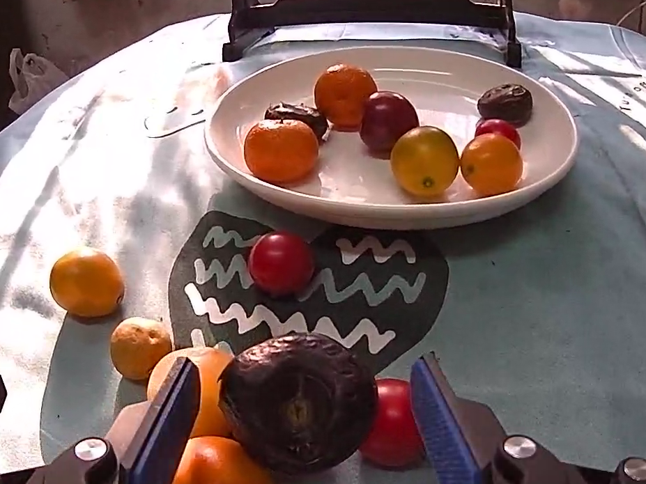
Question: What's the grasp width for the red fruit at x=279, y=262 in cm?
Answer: 3.1

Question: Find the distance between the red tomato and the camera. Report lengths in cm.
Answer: 13.1

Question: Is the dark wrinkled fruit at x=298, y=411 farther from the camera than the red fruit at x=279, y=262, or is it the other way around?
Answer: red fruit

